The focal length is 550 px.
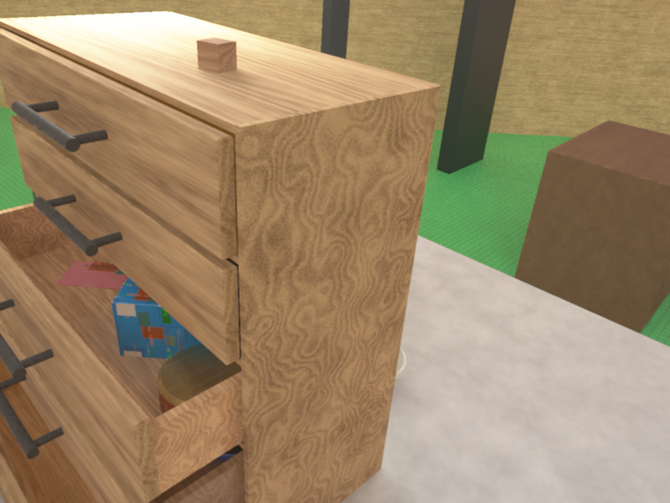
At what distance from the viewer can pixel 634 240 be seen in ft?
6.172

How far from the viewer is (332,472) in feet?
1.951

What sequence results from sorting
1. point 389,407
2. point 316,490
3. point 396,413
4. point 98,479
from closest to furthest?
1. point 98,479
2. point 316,490
3. point 389,407
4. point 396,413

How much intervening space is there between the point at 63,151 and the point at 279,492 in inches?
15.41

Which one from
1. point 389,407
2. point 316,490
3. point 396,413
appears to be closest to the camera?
point 316,490

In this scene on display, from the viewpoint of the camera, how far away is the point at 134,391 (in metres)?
0.510

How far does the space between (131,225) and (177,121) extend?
142 mm

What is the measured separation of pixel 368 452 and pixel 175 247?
0.360m

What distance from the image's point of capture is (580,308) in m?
1.016

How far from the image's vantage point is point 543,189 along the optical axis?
6.688 ft

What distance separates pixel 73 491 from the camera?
622mm

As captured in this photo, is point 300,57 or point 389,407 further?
point 389,407

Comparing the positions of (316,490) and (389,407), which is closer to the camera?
(316,490)

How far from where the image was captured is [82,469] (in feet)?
1.695

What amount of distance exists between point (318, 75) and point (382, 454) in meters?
0.449

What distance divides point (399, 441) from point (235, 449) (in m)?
0.249

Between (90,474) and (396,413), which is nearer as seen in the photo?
(90,474)

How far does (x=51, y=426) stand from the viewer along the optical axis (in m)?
0.568

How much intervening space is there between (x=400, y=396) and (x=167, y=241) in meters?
0.482

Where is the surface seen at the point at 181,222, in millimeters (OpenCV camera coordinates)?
(-110, -21, 396)

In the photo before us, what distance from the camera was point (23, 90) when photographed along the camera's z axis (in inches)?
22.06

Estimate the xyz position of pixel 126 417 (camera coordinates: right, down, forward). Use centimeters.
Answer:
(-14.2, 11.4, 37.9)

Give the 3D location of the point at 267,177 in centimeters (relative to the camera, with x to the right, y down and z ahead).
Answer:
(-4.3, -4.8, 35.8)
